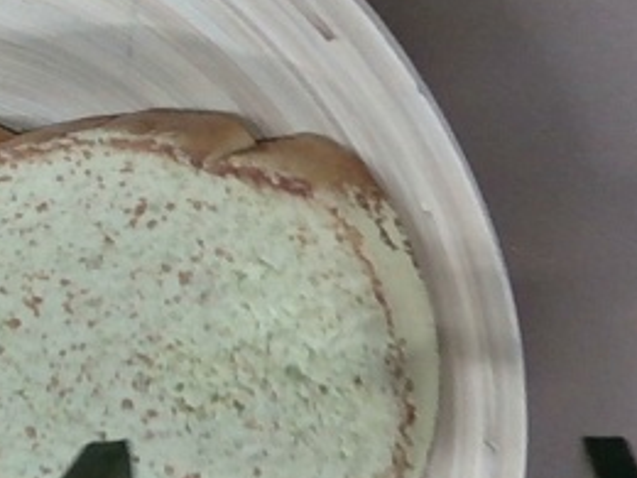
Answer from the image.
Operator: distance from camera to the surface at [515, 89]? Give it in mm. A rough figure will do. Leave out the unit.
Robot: 227
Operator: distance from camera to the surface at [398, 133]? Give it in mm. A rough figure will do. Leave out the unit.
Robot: 195
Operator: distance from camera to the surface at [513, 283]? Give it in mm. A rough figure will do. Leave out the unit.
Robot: 245
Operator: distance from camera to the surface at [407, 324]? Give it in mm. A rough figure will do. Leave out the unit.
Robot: 207
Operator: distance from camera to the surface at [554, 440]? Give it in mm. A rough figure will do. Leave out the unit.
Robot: 260
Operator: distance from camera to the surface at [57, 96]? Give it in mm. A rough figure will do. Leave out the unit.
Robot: 231
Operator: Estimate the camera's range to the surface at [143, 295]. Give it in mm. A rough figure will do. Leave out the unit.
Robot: 223
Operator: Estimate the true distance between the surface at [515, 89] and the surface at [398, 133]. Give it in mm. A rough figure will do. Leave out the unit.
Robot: 47
